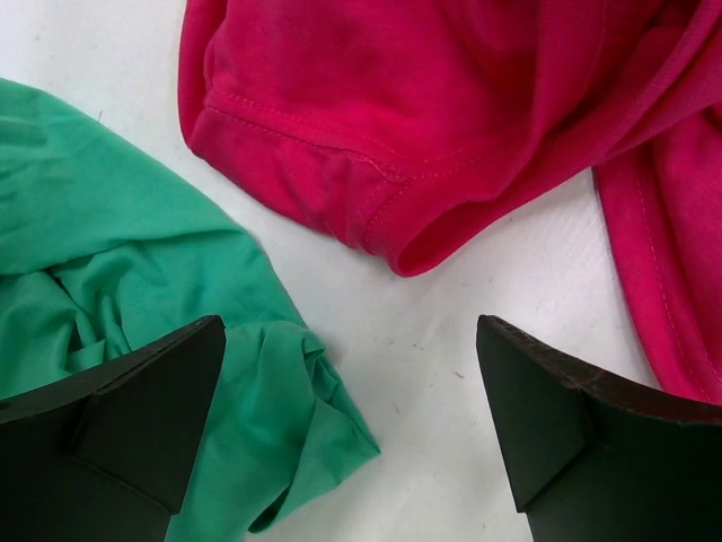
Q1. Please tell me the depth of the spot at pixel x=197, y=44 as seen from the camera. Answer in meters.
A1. 0.184

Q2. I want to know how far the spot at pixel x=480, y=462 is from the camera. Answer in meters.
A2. 0.177

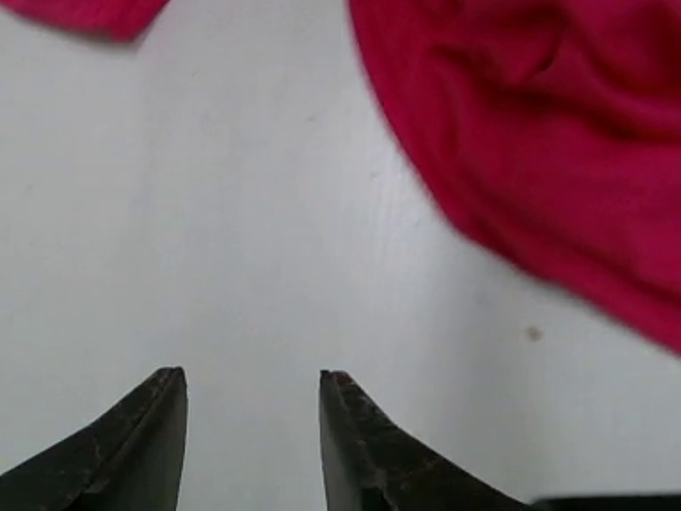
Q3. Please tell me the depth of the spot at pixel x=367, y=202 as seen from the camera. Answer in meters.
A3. 0.292

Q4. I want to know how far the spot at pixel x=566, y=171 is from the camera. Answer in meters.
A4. 0.252

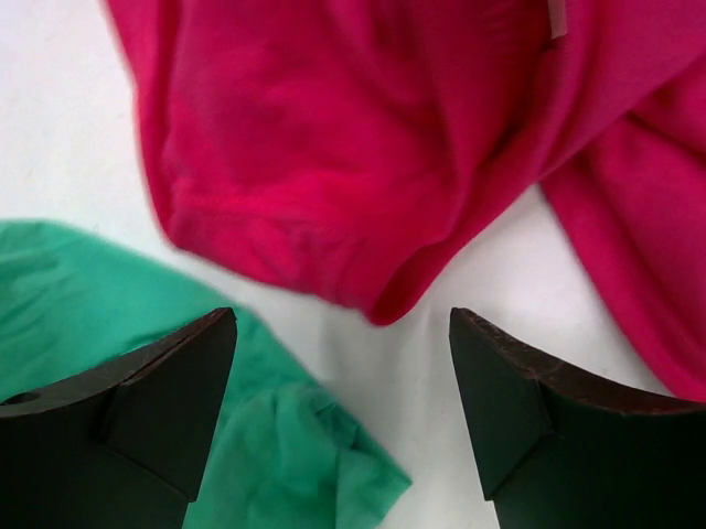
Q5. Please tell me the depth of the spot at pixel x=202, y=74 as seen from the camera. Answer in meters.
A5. 0.165

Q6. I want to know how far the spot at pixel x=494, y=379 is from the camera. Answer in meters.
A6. 0.099

